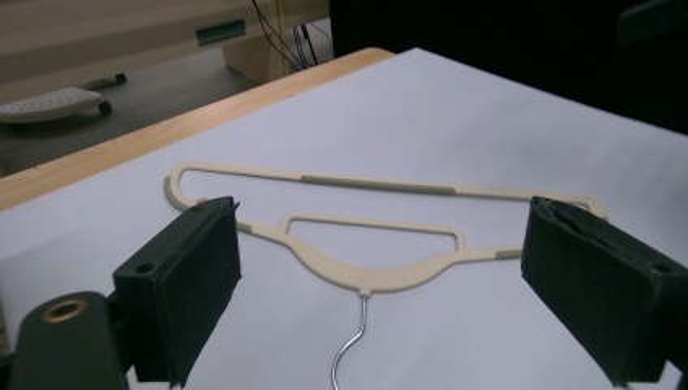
Operator: What's the distance to point [250, 369] from the camera position?
Robot: 217 mm
Operator: How far is point [610, 186] from where the picture was taken?
Robot: 349 mm
Operator: Nearer to camera: point [34, 231], or point [622, 338]?
Robot: point [622, 338]
Operator: Depth check: which is nearer the camera, point [198, 216] or point [125, 130]?
Robot: point [198, 216]
Operator: In this picture, how far from the camera is point [317, 329]?
Robot: 237 mm
